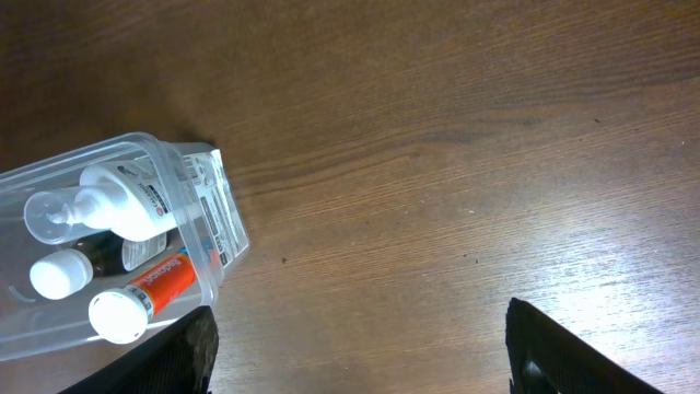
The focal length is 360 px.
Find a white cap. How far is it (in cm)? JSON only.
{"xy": [61, 273], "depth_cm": 23.1}
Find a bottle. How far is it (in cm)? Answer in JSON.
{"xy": [103, 255], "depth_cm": 26.3}
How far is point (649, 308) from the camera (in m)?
0.30
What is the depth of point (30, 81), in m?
0.33
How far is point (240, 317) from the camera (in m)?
0.35
